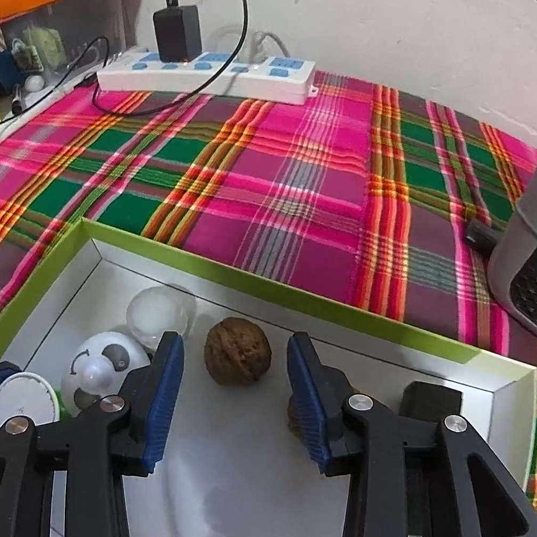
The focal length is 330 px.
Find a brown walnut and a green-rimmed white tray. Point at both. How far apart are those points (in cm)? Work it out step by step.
Brown walnut: at (237, 358), depth ≈ 12.5 cm
Green-rimmed white tray: at (320, 304), depth ≈ 12.6 cm
Difference in the image plane ≈ 3.9 cm
Depth difference = 12.6 - 12.5 = 0.1 cm
Straight-line distance = sqrt(difference in the image plane^2 + depth difference^2) = sqrt(3.9^2 + 0.1^2) = 3.9 cm
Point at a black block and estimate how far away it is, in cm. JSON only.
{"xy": [431, 400], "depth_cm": 10.6}
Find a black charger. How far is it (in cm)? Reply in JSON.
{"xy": [178, 33], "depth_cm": 28.6}
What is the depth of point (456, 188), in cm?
21.5
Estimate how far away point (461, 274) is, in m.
0.17
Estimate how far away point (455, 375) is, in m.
0.12
